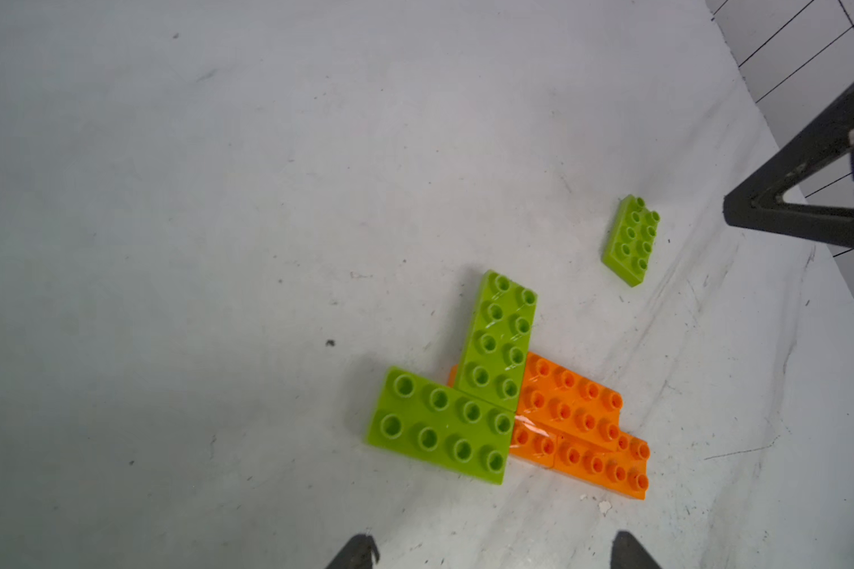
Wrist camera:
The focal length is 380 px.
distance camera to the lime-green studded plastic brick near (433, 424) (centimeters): 16
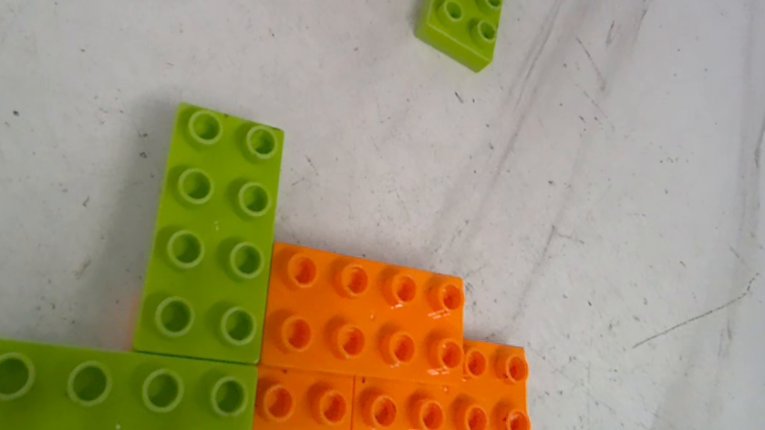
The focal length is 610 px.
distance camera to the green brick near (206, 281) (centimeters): 16
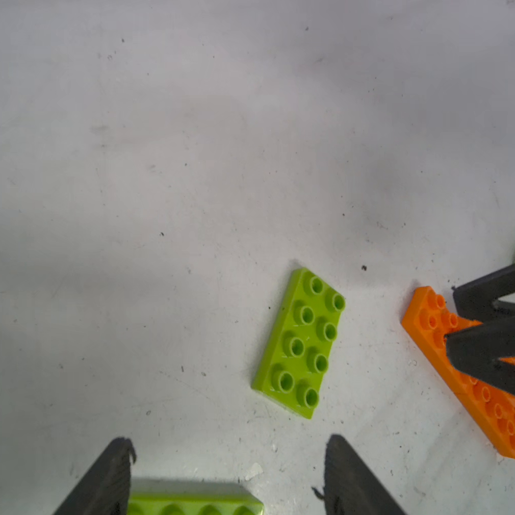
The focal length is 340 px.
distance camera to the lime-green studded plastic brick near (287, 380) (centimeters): 16
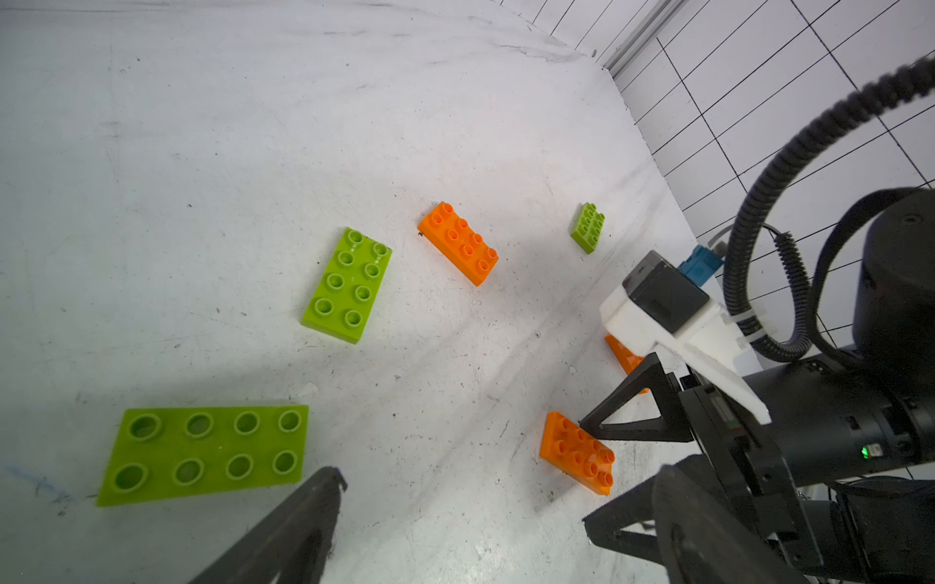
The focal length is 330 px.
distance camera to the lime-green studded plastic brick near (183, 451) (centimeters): 13
